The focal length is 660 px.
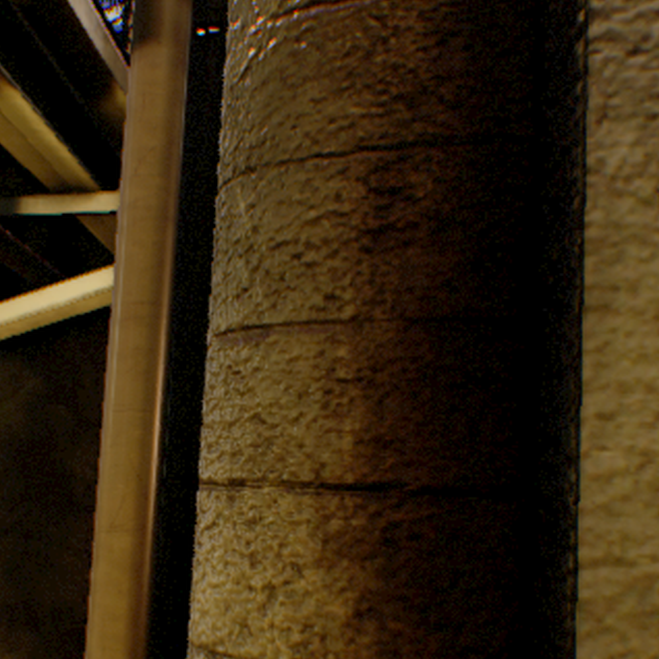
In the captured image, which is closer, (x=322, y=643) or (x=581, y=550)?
(x=581, y=550)

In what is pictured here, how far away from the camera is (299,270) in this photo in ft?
5.43

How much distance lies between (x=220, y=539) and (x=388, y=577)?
41 cm

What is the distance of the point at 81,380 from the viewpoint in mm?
3264

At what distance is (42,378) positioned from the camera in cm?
318

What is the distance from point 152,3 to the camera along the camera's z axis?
7.47ft

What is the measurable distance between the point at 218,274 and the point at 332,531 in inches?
29.2

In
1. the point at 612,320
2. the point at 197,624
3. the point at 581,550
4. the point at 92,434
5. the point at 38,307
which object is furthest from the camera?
the point at 92,434

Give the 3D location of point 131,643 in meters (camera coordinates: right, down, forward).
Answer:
(-0.57, 0.91, 1.74)

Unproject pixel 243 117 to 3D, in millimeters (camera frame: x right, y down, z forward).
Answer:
(-238, -534, 1850)

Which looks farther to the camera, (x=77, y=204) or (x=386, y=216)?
(x=77, y=204)

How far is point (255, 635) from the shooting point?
4.69 ft

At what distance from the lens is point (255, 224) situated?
174 cm

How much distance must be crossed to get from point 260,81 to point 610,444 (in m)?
1.26

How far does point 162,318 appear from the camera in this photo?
2.03 metres

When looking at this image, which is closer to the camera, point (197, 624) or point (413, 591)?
point (413, 591)

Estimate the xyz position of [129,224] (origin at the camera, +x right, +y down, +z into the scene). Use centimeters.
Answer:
(-63, -31, 208)

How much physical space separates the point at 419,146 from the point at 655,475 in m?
0.93

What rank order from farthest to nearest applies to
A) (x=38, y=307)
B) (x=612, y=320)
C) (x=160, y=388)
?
(x=38, y=307) > (x=160, y=388) > (x=612, y=320)

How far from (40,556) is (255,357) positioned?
6.82ft

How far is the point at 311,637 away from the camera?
1400mm

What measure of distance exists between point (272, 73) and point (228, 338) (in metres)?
0.68

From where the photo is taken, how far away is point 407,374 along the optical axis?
1.54 meters
